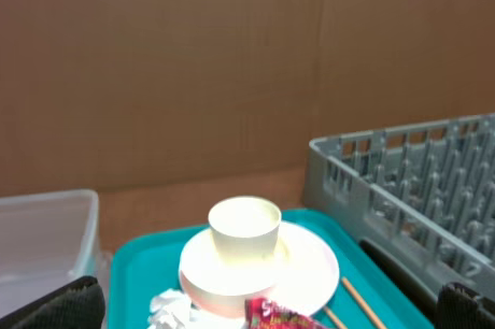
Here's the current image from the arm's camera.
Query: Looking at a transparency of this image from the side where it reads correctly, is the teal tray @ 146,258 to the right or left?
Result: left
Query: Which half of the picture (left or right) would you mask so that the part of the teal tray @ 146,258 disappears?
Result: left
